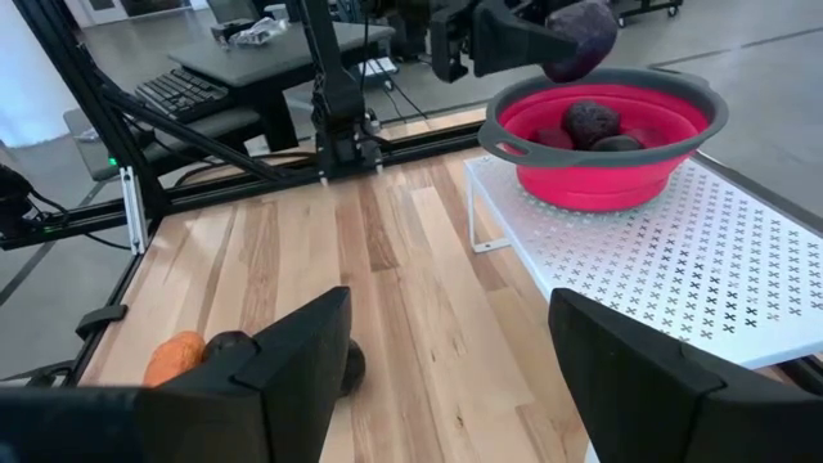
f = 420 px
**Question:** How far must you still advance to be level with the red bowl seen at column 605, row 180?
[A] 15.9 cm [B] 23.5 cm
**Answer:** B

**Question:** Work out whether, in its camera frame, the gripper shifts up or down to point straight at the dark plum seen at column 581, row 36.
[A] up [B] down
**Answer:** A

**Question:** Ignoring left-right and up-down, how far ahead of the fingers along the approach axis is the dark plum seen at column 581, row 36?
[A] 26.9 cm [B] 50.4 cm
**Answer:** A

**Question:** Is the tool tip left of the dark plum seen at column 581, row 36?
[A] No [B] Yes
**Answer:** B

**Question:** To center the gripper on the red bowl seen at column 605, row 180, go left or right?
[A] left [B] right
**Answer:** B

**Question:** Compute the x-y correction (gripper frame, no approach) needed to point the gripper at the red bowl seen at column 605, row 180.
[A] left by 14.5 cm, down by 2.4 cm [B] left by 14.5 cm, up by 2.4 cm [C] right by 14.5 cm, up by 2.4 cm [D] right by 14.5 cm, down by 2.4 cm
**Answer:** D

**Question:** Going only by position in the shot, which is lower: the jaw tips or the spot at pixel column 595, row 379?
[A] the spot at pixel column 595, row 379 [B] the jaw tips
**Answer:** A

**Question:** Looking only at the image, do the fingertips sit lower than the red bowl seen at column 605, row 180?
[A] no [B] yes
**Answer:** B

